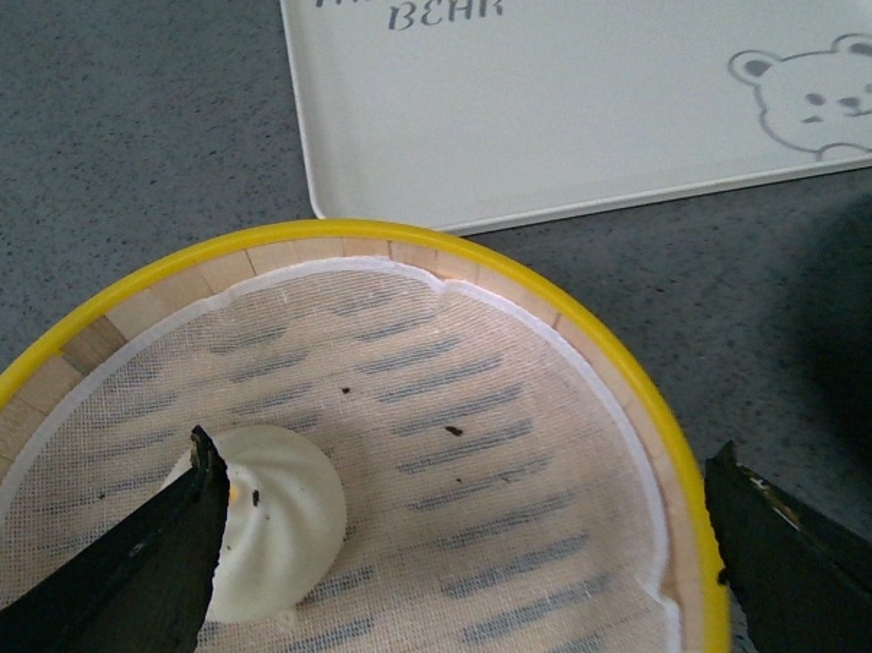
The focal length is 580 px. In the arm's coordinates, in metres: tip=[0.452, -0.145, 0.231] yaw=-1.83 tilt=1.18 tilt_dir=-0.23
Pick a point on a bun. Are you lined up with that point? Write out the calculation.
Bun: pixel (276, 528)
Spot straight below the gripper: (450, 607)
Offset right in the picture ≈ -0.046 m
Offset up in the picture ≈ 0.011 m
Picture right, in the arm's axes = (cos(yaw), sin(yaw)) = (cos(-1.83), sin(-1.83)) = (-0.256, -0.967)
Picture up, in the arm's axes = (-sin(yaw), cos(yaw)) = (0.967, -0.256)
Move = offset right × picture right + offset up × picture up = -0.046 × (-0.256, -0.967) + 0.011 × (0.967, -0.256) = (0.022, 0.042) m
Target = tip + move = (0.452, -0.145) + (0.022, 0.042) = (0.474, -0.103) m
Distance to move = √(0.022² + 0.042²) = 0.047 m
Lined up (within 0.02 m)? 0.047 ≥ 0.02, so no
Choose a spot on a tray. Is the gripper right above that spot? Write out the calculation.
Tray: pixel (554, 116)
Spot straight below the gripper: (450, 607)
Offset right in the picture ≈ 0.067 m
Offset up in the picture ≈ 0.260 m
Picture right, in the arm's axes = (cos(yaw), sin(yaw)) = (cos(-1.83), sin(-1.83)) = (-0.256, -0.967)
Picture up, in the arm's axes = (-sin(yaw), cos(yaw)) = (0.967, -0.256)
Move = offset right × picture right + offset up × picture up = 0.067 × (-0.256, -0.967) + 0.260 × (0.967, -0.256) = (0.234, -0.131) m
Target = tip + move = (0.452, -0.145) + (0.234, -0.131) = (0.686, -0.276) m
Distance to move = √(0.234² + (-0.131)²) = 0.268 m
Lined up (within 0.02 m)? 0.268 ≥ 0.02, so no
